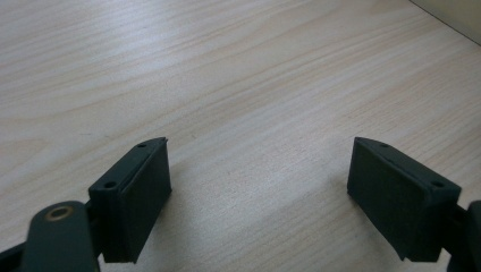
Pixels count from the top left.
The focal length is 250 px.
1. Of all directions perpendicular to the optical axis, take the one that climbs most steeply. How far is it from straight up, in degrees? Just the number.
60
